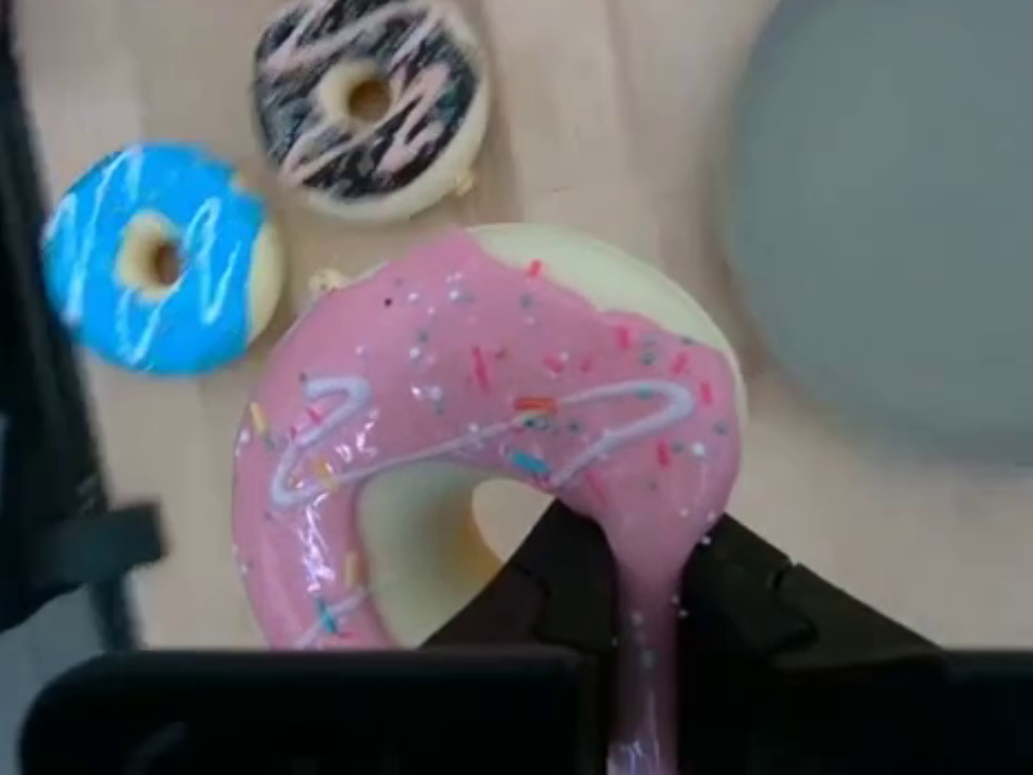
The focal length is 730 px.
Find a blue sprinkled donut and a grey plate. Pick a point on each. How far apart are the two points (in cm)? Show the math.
Blue sprinkled donut: at (163, 275), depth ≈ 26.6 cm
Grey plate: at (994, 205), depth ≈ 24.6 cm
Gap in the image plane ≈ 29.6 cm
Depth gap = 26.6 - 24.6 = 2.0 cm
Straight-line distance = sqrt(gap in the image plane^2 + depth gap^2) = sqrt(29.6^2 + 2.0^2) = 29.7 cm
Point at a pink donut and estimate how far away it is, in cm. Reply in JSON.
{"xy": [455, 364], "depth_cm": 8.9}
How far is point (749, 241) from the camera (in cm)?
25.0
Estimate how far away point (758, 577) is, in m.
0.070
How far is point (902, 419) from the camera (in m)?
0.249
